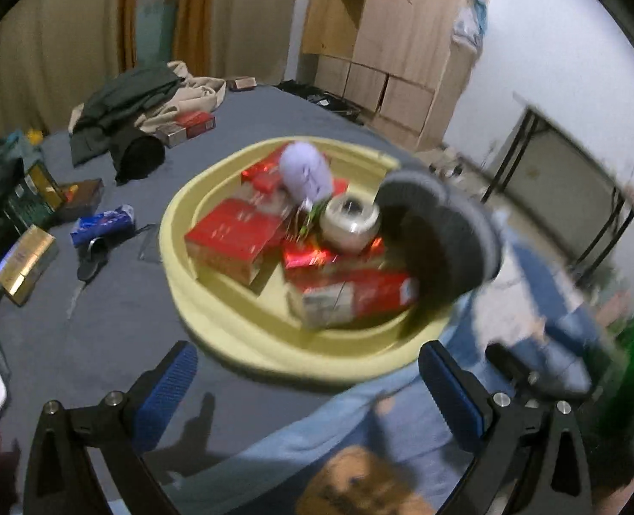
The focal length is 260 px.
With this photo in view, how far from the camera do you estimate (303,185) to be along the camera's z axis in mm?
195

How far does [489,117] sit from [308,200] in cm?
202.6

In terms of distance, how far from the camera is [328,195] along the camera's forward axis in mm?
208

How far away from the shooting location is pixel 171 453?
116 millimetres

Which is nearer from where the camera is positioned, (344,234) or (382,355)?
(382,355)

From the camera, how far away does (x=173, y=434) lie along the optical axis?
12.6cm

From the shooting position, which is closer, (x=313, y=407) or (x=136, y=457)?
(x=136, y=457)

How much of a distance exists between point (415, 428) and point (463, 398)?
10.5cm

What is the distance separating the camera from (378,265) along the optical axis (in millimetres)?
187

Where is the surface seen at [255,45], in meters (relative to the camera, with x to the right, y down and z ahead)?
(-0.405, -1.489, 1.349)

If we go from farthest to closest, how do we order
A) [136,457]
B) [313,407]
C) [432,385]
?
[313,407]
[432,385]
[136,457]

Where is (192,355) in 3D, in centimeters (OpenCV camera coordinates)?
(-5.3, 4.1, 9.7)

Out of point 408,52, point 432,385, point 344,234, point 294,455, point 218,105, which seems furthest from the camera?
point 408,52

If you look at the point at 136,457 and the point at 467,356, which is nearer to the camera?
the point at 136,457

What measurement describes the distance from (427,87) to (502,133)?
673 mm

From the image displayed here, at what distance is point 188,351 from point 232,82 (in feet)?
1.943

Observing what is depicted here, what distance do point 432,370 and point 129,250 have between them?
26.5cm

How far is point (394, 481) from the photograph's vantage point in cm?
11.7

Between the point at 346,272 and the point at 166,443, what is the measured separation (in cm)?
17.4

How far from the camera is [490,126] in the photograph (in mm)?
1439

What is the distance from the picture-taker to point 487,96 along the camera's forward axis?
1327 mm

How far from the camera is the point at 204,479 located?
0.104m

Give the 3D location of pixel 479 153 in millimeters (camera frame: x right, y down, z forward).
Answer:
(1251, -801, 1619)
